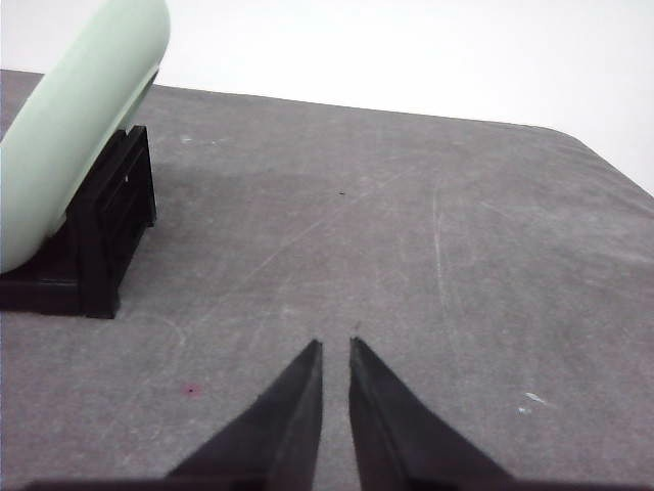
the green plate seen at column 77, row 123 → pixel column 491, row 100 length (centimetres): 62.6
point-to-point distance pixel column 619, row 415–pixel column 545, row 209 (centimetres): 26.7
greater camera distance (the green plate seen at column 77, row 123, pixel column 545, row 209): pixel column 545, row 209
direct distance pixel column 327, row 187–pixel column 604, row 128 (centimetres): 51.1
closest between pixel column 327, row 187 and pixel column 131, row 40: pixel column 131, row 40
